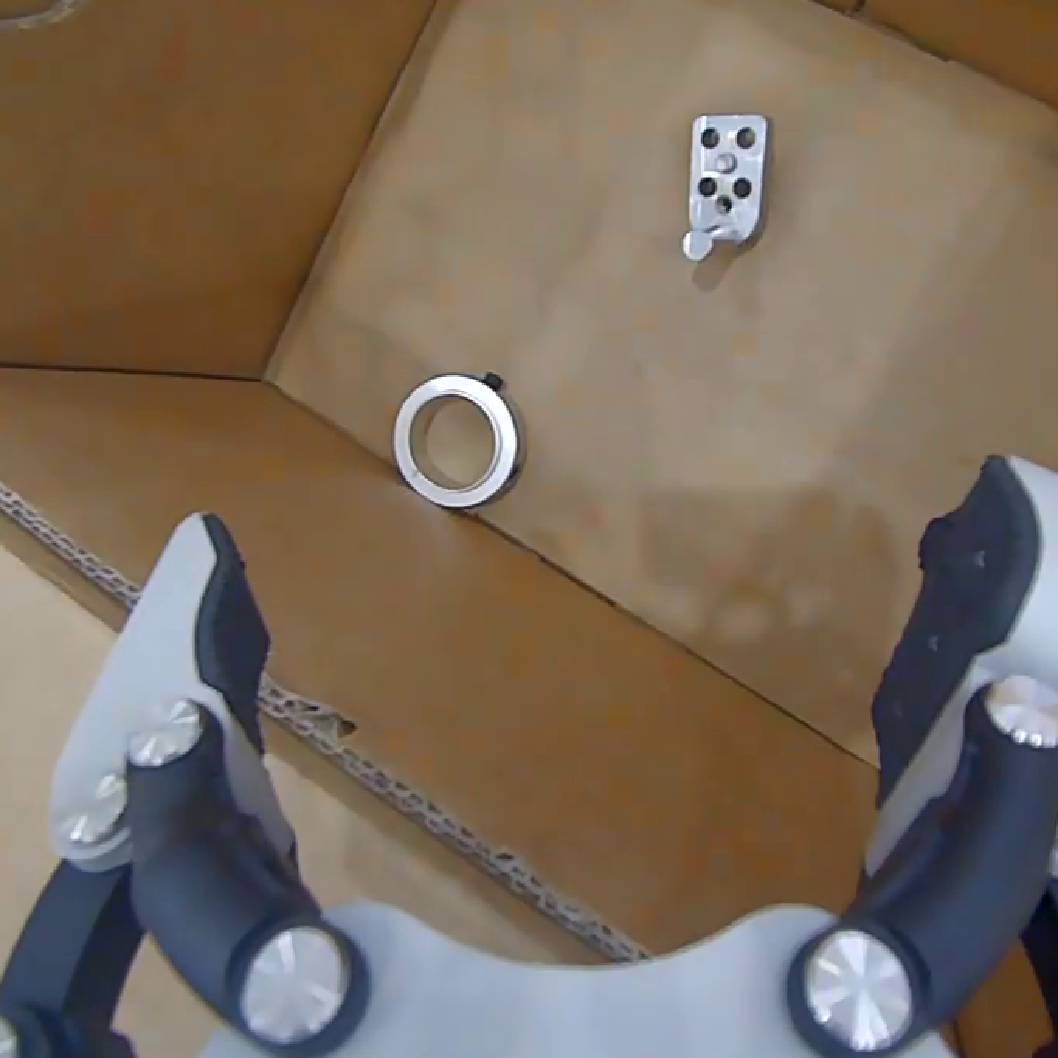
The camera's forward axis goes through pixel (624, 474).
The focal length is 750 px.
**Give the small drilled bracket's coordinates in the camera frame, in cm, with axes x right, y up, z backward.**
[4.1, 10.7, -24.0]

